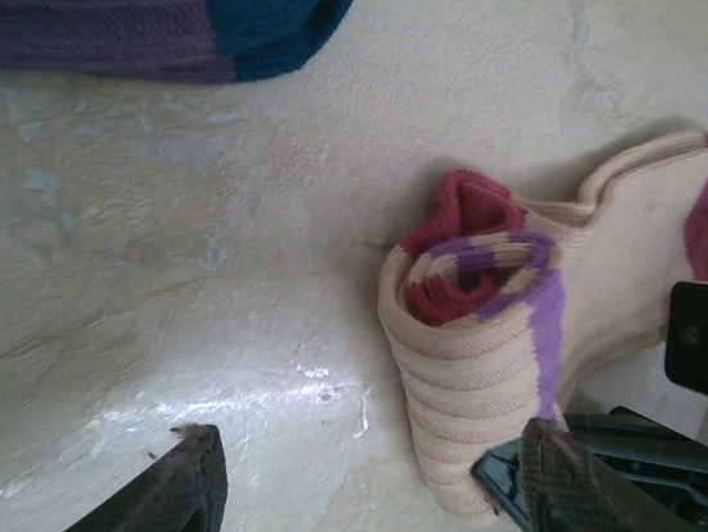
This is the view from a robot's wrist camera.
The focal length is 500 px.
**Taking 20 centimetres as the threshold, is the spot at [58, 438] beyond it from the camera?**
no

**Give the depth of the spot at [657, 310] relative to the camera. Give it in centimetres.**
21 centimetres

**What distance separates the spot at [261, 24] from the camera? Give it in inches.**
4 inches

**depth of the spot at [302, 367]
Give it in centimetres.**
14 centimetres

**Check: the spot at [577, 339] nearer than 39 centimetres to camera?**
yes

